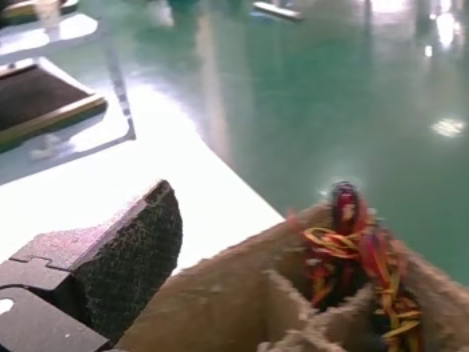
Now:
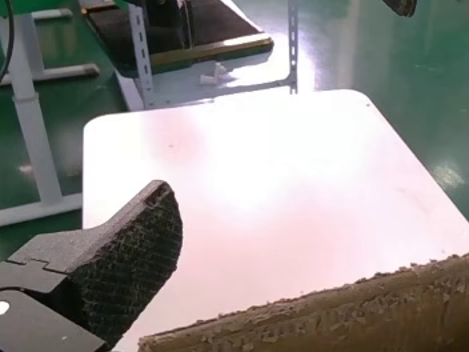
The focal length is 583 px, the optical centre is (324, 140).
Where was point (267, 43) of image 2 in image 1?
[100, 103]
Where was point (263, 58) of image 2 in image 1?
[98, 118]
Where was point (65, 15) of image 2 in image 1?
out of view
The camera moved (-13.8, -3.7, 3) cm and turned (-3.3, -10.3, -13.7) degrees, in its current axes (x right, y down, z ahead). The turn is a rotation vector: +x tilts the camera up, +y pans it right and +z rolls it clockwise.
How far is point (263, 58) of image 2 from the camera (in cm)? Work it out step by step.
Match in image 1: (98, 118)
Lens distortion: small
Without the rotation = (98, 118) rotated by (3.3, 10.3, 13.7) degrees = (225, 48)
Parallax in x = 225 - 263 = -38 px
Pixels from centre = 225 - 324 = -99 px
Depth = (focal length * move right - pixels from centre * move ahead) / parallax = (583 * (-13.8) - (-99) * 3) / (-38) = (-8045.4 - (-297)) / (-38) = -7748.4 / (-38) = 203.9 cm
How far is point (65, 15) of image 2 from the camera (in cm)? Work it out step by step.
Match in image 1: out of view, so can't triangulate
Depth ≈ 314.7 cm
